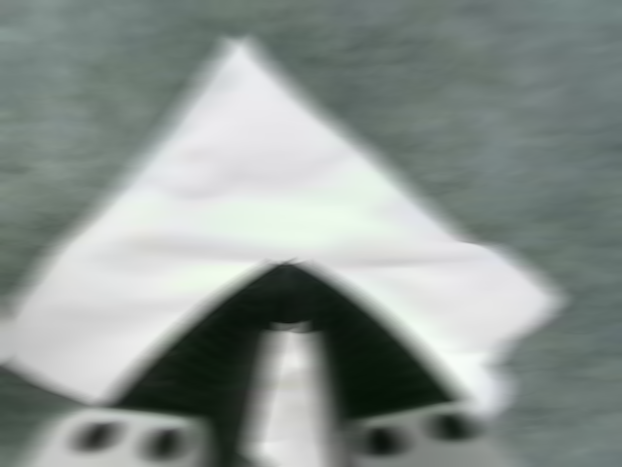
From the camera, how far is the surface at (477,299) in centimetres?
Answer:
19.8
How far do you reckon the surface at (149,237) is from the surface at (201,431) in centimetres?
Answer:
11.9
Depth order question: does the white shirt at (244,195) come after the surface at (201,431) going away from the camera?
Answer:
yep
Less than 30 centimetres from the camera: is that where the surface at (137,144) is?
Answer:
yep
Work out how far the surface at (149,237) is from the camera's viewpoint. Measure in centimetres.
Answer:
18.2
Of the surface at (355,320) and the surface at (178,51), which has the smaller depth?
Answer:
surface at (355,320)
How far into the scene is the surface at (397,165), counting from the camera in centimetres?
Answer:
18.1
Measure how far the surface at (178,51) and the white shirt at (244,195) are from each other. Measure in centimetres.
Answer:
5.9
